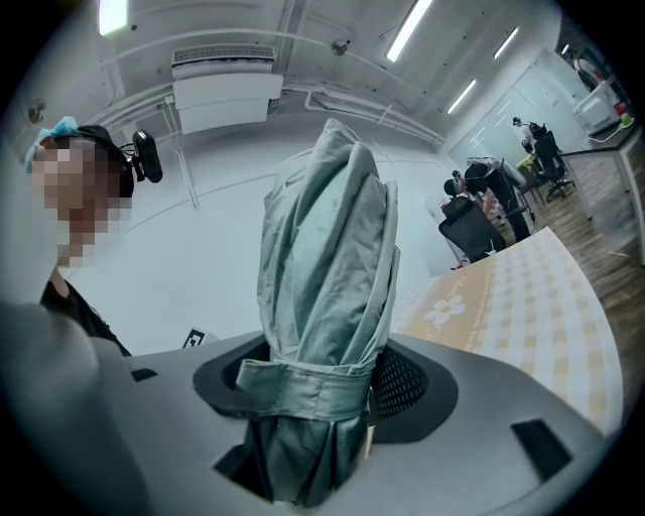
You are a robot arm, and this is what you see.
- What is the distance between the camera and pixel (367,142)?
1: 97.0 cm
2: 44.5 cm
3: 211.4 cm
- 3
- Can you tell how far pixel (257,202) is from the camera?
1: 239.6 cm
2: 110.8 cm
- 2
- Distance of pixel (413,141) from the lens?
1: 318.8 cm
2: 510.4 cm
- 1
